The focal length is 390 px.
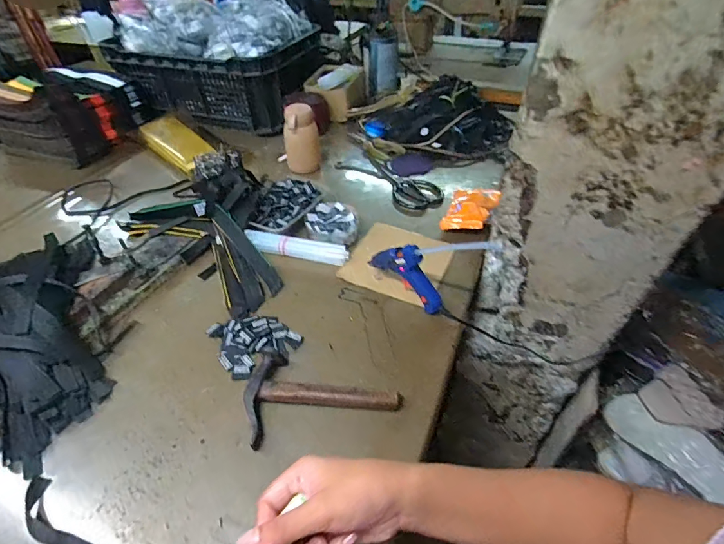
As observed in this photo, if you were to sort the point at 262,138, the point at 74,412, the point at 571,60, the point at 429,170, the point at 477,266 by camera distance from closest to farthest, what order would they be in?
1. the point at 571,60
2. the point at 74,412
3. the point at 477,266
4. the point at 429,170
5. the point at 262,138

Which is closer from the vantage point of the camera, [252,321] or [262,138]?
[252,321]

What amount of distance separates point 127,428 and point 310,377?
22.3cm

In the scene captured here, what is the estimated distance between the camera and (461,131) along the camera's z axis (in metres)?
0.942

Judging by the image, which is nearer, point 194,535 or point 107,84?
point 194,535

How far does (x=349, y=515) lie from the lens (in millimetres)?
265

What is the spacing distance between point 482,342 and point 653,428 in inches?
12.16

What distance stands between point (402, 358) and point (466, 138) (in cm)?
64.1

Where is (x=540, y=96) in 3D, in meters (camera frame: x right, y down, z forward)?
(0.186, -0.182, 0.405)

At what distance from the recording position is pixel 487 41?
4.484ft

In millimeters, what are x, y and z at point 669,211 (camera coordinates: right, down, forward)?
(330, -65, 418)

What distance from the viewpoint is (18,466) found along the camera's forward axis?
434mm

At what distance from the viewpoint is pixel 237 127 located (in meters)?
1.068

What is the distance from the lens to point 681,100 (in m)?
0.355

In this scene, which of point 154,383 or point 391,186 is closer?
point 154,383

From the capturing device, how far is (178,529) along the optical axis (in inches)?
15.40

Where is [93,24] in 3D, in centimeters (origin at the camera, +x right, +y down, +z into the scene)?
(-102.8, -94.7, 149.0)

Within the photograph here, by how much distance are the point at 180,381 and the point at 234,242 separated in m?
0.254

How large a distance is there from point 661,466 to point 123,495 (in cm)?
79.2

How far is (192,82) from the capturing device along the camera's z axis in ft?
3.380

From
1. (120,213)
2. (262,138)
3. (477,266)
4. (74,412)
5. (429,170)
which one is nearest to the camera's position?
(74,412)

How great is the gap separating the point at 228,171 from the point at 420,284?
402mm

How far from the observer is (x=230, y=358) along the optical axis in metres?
0.527
